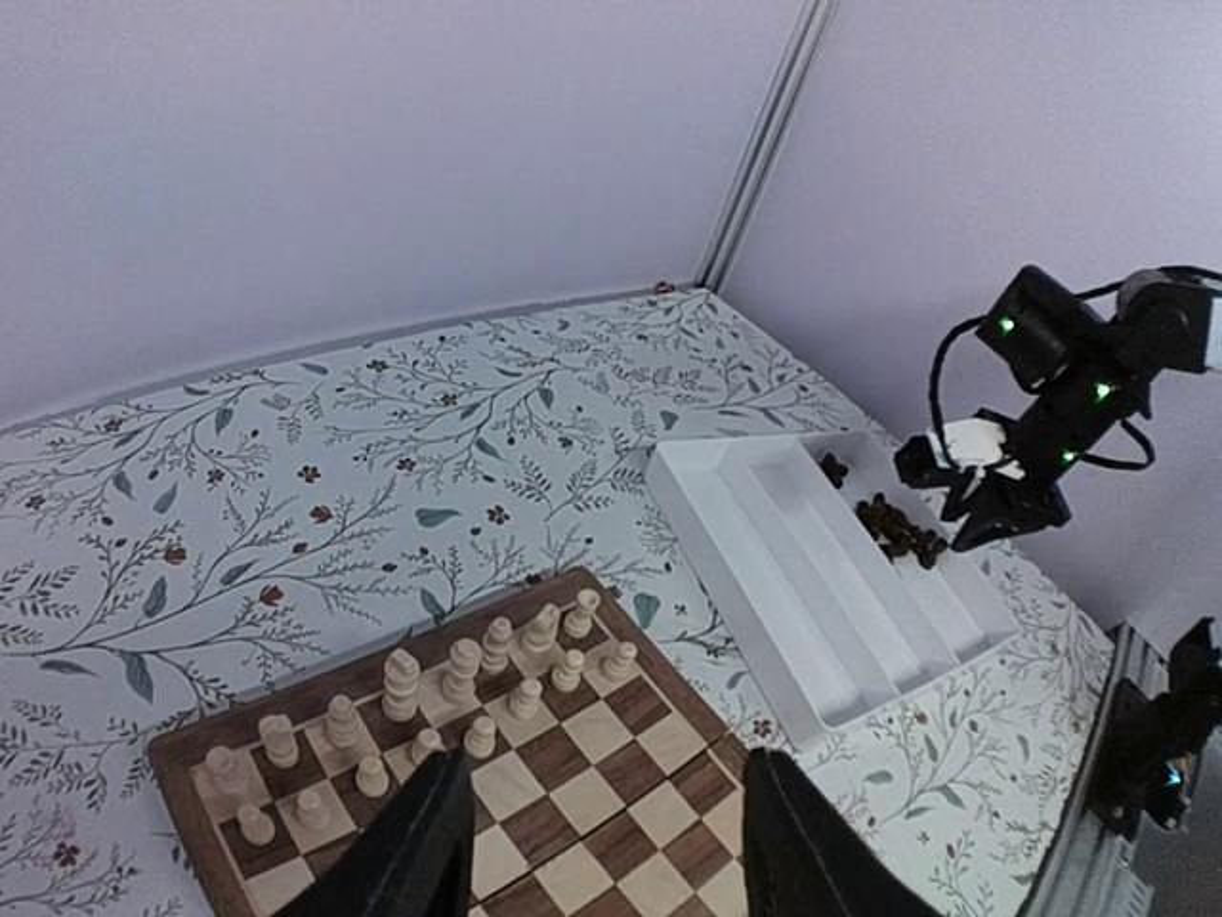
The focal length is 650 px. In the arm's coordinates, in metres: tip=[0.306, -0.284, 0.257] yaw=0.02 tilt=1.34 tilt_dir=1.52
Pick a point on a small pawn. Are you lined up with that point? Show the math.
Small pawn: pixel (566, 673)
Going straight down, the gripper lands: below the image
Error right in the image ≈ 0.041 m
Error up in the image ≈ 0.147 m
Image right, in the arm's axes = (cos(yaw), sin(yaw)) = (cos(0.02), sin(0.02)) = (1.000, 0.020)
Image up, in the arm's axes = (-sin(yaw), cos(yaw)) = (-0.020, 1.000)
Move = error right × image right + error up × image up = 0.041 × (1.000, 0.020) + 0.147 × (-0.020, 1.000) = (0.038, 0.148) m
Goal = tip + move = (0.306, -0.284) + (0.038, 0.148) = (0.344, -0.136) m
Distance to move = √(0.038² + 0.148²) = 0.153 m
Lined up (within 0.02 m)? 0.153 ≥ 0.02, so no
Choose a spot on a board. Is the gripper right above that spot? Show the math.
Board: pixel (608, 797)
Going straight down, the gripper lands: below the image
Error right in the image ≈ 0.069 m
Error up in the image ≈ 0.082 m
Image right, in the arm's axes = (cos(yaw), sin(yaw)) = (cos(0.02), sin(0.02)) = (1.000, 0.020)
Image up, in the arm's axes = (-sin(yaw), cos(yaw)) = (-0.020, 1.000)
Move = error right × image right + error up × image up = 0.069 × (1.000, 0.020) + 0.082 × (-0.020, 1.000) = (0.067, 0.083) m
Goal = tip + move = (0.306, -0.284) + (0.067, 0.083) = (0.373, -0.201) m
Distance to move = √(0.067² + 0.083²) = 0.107 m
Lined up (within 0.02 m)? 0.107 ≥ 0.02, so no
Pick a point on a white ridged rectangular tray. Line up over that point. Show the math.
White ridged rectangular tray: pixel (842, 629)
Going straight down, the gripper lands: below the image
Error right in the image ≈ 0.252 m
Error up in the image ≈ 0.223 m
Image right, in the arm's axes = (cos(yaw), sin(yaw)) = (cos(0.02), sin(0.02)) = (1.000, 0.020)
Image up, in the arm's axes = (-sin(yaw), cos(yaw)) = (-0.020, 1.000)
Move = error right × image right + error up × image up = 0.252 × (1.000, 0.020) + 0.223 × (-0.020, 1.000) = (0.248, 0.228) m
Goal = tip + move = (0.306, -0.284) + (0.248, 0.228) = (0.554, -0.056) m
Distance to move = √(0.248² + 0.228²) = 0.337 m
Lined up already (within 0.02 m)? 0.337 ≥ 0.02, so no
